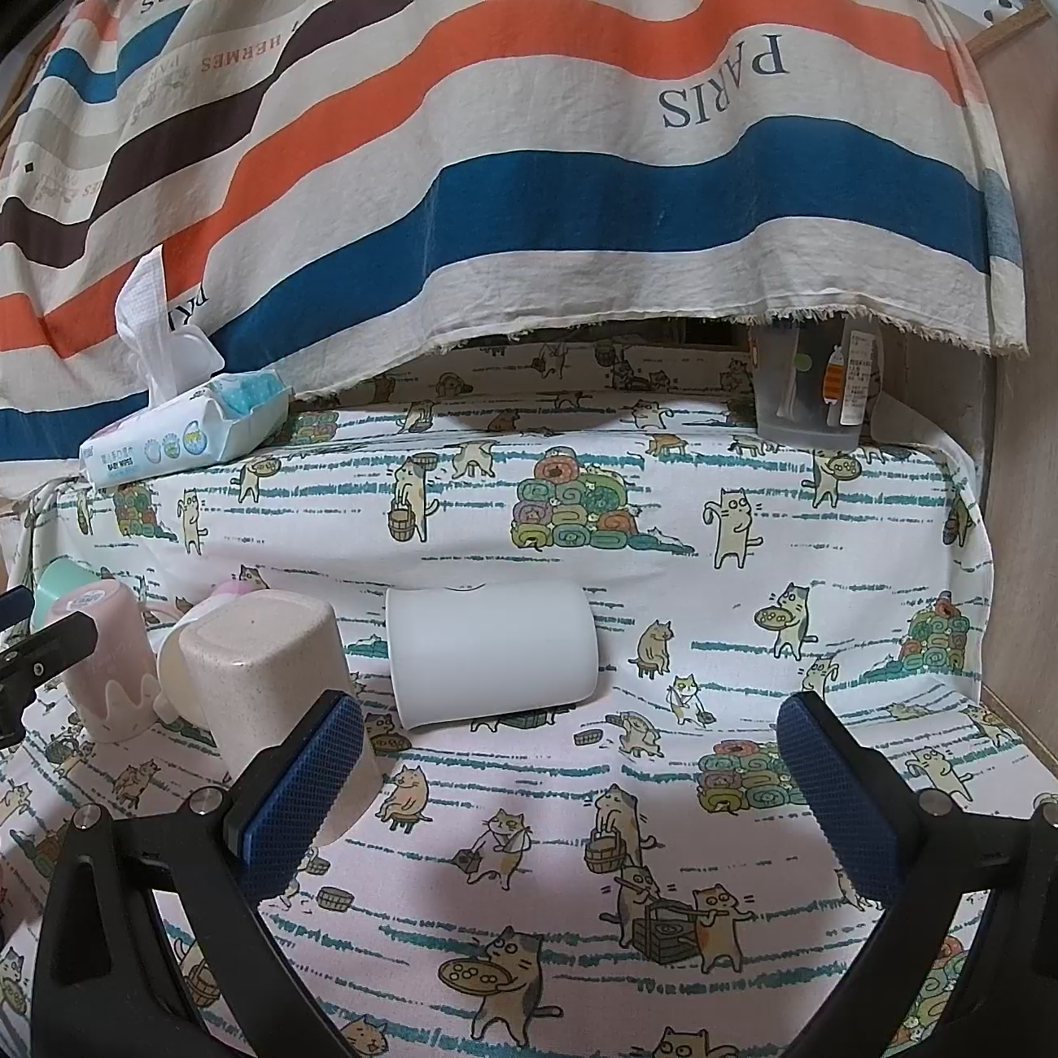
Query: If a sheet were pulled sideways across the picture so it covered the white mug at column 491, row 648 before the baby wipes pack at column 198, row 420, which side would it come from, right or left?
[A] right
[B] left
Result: A
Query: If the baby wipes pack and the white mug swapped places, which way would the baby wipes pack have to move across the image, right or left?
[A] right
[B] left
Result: A
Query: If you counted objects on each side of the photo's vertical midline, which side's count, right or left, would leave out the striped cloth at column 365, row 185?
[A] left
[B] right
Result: B
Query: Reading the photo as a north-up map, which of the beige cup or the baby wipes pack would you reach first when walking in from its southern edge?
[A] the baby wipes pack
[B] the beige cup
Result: B
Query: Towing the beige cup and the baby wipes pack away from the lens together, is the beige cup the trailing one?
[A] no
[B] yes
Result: B
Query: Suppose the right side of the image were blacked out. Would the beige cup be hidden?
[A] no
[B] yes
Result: A
